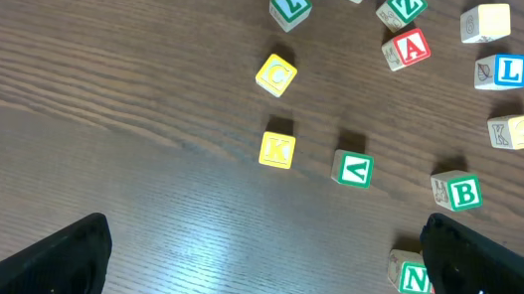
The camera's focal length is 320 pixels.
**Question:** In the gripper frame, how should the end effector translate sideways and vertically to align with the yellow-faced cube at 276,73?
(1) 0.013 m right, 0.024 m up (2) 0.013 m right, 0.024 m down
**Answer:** 2

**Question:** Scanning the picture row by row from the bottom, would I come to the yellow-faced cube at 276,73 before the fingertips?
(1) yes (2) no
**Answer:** 2

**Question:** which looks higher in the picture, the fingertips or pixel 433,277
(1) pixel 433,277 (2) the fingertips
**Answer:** 2

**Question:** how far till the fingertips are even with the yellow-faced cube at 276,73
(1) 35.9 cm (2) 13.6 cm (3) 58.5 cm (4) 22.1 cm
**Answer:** 4

